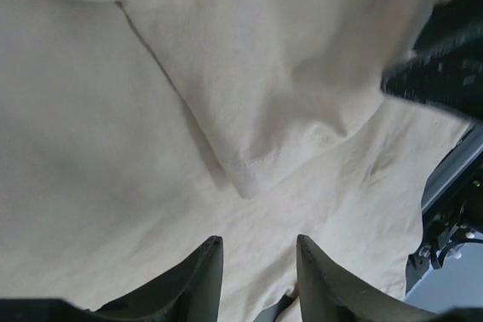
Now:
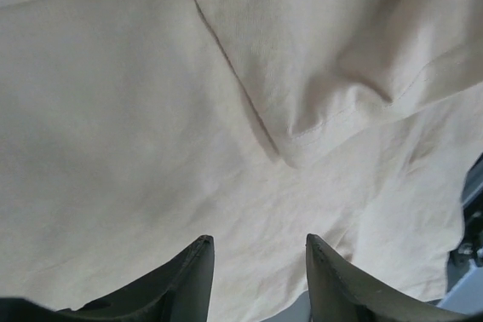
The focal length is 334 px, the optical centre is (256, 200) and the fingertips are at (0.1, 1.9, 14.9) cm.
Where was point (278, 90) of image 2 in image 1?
[225, 114]
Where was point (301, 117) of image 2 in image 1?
[254, 141]
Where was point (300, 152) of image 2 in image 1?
[249, 180]
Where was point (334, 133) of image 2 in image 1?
[286, 164]
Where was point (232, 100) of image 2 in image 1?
[176, 121]
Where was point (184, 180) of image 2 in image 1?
[131, 201]
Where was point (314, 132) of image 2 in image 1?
[266, 161]
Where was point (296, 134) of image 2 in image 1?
[247, 160]
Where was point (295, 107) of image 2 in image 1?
[245, 131]
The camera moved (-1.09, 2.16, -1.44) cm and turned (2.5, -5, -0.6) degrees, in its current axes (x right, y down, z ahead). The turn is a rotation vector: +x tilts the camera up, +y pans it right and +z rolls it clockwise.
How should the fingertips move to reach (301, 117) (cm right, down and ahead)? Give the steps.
Same point in image 1: (254, 141)
Lens distortion: small
Corrected for the turn = (254, 141) rotated by (-2.5, 5, 0.6) degrees = (284, 156)
Shift in y = 156 − 117 = 39 px
Pixels from centre = 156 − 200 = -44 px
Depth = (focal length × move down − pixels from centre × move ahead) / shift = (334 × 2.16 − (-44) × (-1.44)) / 39 = (721.44 − 63.36) / 39 = 658.08 / 39 = 16.9 cm
Right of the camera = (x − centre x) × depth / focal length = (301 − 256) × 16.9 / 334 = 2.3 cm
Down from the camera = (y − centre y) × depth / focal length = (117 − 200) × 16.9 / 334 = -4.2 cm
From the fingertips = (right, down, depth) − fingertips = (2.3, -4.2, 16.9) − (0.1, 1.9, 14.9) = (2.2, -6.1, 2.0) cm
Between the fingers? no
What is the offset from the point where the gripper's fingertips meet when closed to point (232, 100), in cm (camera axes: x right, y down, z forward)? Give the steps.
Same point in image 1: (176, 121)
Lens distortion: small
Corrected for the turn = (176, 121) rotated by (-2.5, 5, 0.6) degrees = (208, 137)
Shift in y = 137 − 100 = 37 px
Pixels from centre = 137 − 200 = -63 px
Depth = (focal length × move down − pixels from centre × move ahead) / shift = (334 × 2.16 − (-63) × (-1.44)) / 37 = (721.44 − 90.72) / 37 = 630.72 / 37 = 17.0 cm
Right of the camera = (x − centre x) × depth / focal length = (232 − 256) × 17.0 / 334 = -1.2 cm
Down from the camera = (y − centre y) × depth / focal length = (100 − 200) × 17.0 / 334 = -5.1 cm
From the fingertips = (right, down, depth) − fingertips = (-1.2, -5.1, 17.0) − (0.1, 1.9, 14.9) = (-1.3, -7.0, 2.1) cm
Between the fingers? no
